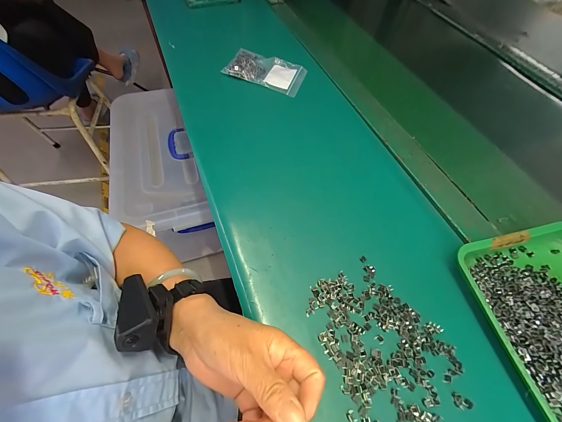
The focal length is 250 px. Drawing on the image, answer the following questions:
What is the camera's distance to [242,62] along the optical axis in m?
0.49

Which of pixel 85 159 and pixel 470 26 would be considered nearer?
pixel 470 26

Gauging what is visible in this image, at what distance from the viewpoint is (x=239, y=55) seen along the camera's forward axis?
0.52 meters

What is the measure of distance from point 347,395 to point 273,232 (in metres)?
0.53

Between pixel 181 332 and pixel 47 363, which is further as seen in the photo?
pixel 181 332

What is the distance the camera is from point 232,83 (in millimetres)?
513

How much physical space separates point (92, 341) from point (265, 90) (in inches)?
18.35

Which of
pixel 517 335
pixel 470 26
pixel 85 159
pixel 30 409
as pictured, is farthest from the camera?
pixel 85 159

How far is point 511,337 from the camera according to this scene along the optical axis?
26.1 cm

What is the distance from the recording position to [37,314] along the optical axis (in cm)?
17.3

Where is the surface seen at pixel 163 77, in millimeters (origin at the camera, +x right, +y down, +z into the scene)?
(-761, -867, 1622)

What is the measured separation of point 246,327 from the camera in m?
0.21

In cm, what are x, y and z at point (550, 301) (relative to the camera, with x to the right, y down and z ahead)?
(30.1, 10.1, 28.0)

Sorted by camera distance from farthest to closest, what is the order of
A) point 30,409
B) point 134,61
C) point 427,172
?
point 134,61
point 427,172
point 30,409

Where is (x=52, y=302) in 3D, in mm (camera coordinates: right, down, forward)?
(-172, 69, 188)

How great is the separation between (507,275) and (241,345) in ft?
1.05

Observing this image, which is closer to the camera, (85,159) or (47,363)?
(47,363)

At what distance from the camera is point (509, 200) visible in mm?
379

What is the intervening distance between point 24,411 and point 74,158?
2112 mm

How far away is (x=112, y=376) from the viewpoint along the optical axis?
19.0 cm

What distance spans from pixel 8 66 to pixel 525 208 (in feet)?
4.14

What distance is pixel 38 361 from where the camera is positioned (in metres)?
0.15

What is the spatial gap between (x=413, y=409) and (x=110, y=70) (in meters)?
1.90
